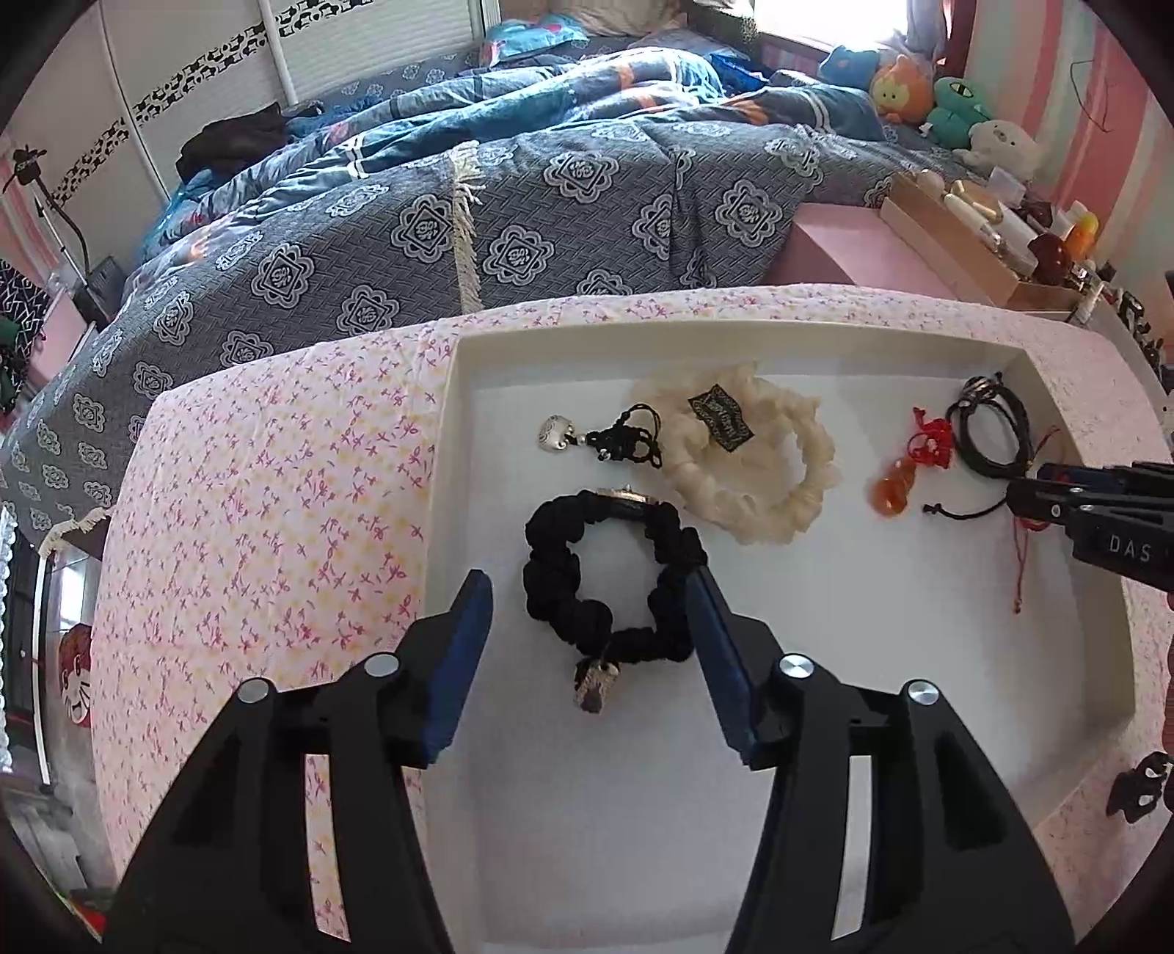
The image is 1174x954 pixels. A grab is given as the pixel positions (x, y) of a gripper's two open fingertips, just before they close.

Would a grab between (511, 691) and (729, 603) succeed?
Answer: Yes

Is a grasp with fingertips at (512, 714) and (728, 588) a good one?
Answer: Yes

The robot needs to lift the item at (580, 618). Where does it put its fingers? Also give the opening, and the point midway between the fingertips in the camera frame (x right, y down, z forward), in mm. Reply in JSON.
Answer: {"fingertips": [[497, 567], [729, 593]], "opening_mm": 82, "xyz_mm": [9, 39, 152]}

